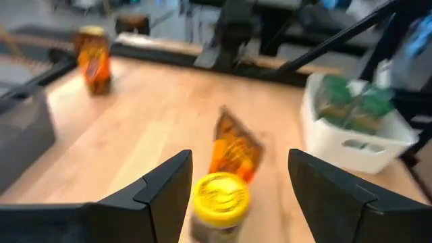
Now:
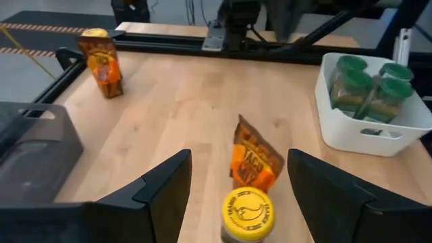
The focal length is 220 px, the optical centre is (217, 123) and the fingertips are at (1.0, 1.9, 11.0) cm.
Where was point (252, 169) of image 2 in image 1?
[230, 166]
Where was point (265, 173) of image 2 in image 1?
[245, 167]
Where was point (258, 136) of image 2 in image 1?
[240, 127]
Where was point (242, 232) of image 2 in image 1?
[212, 214]
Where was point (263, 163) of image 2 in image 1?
[243, 156]
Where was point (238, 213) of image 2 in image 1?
[209, 196]
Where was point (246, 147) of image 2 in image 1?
[227, 141]
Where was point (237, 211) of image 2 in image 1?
[208, 194]
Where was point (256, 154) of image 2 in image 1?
[236, 147]
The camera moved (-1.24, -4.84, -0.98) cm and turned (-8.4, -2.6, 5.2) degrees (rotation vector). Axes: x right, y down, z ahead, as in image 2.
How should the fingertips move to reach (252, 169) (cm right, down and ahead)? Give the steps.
Match in image 1: (230, 166)
Lens distortion: small
Without the rotation = (230, 166) rotated by (8.4, 2.6, -5.2) degrees = (242, 132)
Parallax in y = 132 - 169 = -37 px
Pixels from centre = 132 - 123 = 9 px
Depth = (focal length · move down - pixels from centre · move ahead) / parallax = (220 · (-4.84) - 9 · (-0.98)) / (-37) = (-1064.8 - (-8.82)) / (-37) = -1055.98 / (-37) = 28.5 cm
Right of the camera = (x - centre x) · depth / focal length = (252 - 217) · 28.5 / 220 = 4.5 cm
Down from the camera = (y - centre y) · depth / focal length = (169 - 123) · 28.5 / 220 = 6.0 cm
Offset = (right, down, depth) - fingertips = (4.5, 6.0, 28.5) - (1.0, 1.9, 11.0) = (3.5, 4.1, 17.5) cm
If I closed now, would that point be between the fingertips? no
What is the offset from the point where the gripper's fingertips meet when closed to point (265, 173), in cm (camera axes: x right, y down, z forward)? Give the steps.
Match in image 1: (245, 167)
Lens distortion: small
Without the rotation = (245, 167) rotated by (8.4, 2.6, -5.2) degrees = (257, 131)
Parallax in y = 131 - 173 = -42 px
Pixels from centre = 131 - 123 = 8 px
Depth = (focal length · move down - pixels from centre · move ahead) / parallax = (220 · (-4.84) - 8 · (-0.98)) / (-42) = (-1064.8 - (-7.84)) / (-42) = -1056.96 / (-42) = 25.2 cm
Right of the camera = (x - centre x) · depth / focal length = (265 - 217) · 25.2 / 220 = 5.5 cm
Down from the camera = (y - centre y) · depth / focal length = (173 - 123) · 25.2 / 220 = 5.7 cm
Offset = (right, down, depth) - fingertips = (5.5, 5.7, 25.2) - (1.0, 1.9, 11.0) = (4.5, 3.8, 14.2) cm
If I closed now, would that point be between the fingertips? no
